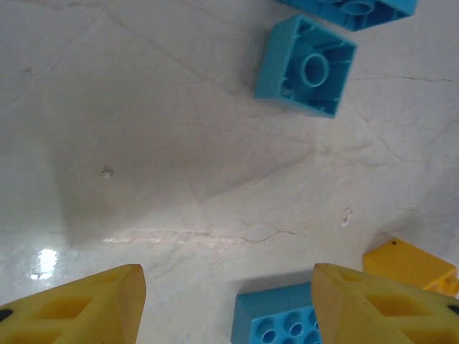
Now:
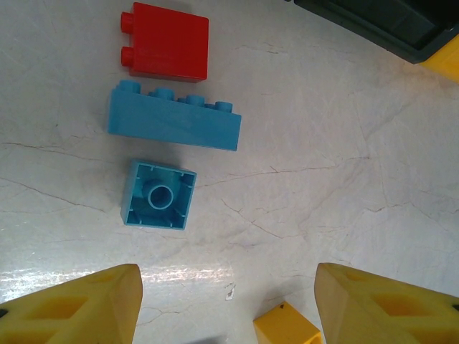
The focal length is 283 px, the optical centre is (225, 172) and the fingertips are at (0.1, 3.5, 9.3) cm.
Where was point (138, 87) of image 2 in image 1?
out of view
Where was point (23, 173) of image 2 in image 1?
[151, 26]
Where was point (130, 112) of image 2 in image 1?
out of view
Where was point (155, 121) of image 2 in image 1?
out of view
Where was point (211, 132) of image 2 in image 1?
out of view
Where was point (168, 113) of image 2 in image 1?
out of view
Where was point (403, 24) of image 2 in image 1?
out of view
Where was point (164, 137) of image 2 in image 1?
out of view
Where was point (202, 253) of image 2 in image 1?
[325, 166]
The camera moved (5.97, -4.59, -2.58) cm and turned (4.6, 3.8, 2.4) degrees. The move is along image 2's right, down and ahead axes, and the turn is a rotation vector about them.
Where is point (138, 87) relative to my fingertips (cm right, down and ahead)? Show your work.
Match in image 1: out of view, so can't triangulate
Depth by eye ≈ 12.7 cm
Right of the camera = (x − centre x) × depth ÷ focal length = (138 − 225) × 12.7 ÷ 283 = -3.9 cm
Down from the camera = (y − centre y) × depth ÷ focal length = (87 − 172) × 12.7 ÷ 283 = -3.8 cm
Offset = (right, down, depth) − fingertips = (-3.9, -3.8, 12.7) − (0.1, 3.5, 9.3) = (-4.0, -7.3, 3.4) cm
If I closed now, would that point be between the fingertips? no
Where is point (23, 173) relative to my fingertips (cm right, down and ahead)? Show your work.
Match in image 1: (151, 26)
Lens distortion: small
With the camera's turn undone = (151, 26) rotated by (-4.6, -3.8, -2.4) degrees = (128, 55)
Shift in y = 55 − 173 = -118 px
Pixels from centre = 55 − 172 = -117 px
Depth = (focal length × move down − pixels from centre × move ahead) ÷ shift = (283 × (-4.59) − (-117) × (-2.58)) ÷ (-118) = (-1298.97 − 301.86) ÷ (-118) = -1600.83 ÷ (-118) = 13.6 cm
Right of the camera ≈ -9.9 cm
Down from the camera ≈ 0.0 cm
Offset = (right, down, depth) − fingertips = (-9.9, 0.0, 13.6) − (0.1, 3.5, 9.3) = (-10.0, -3.5, 4.3) cm
If I closed now, would that point be between the fingertips? no
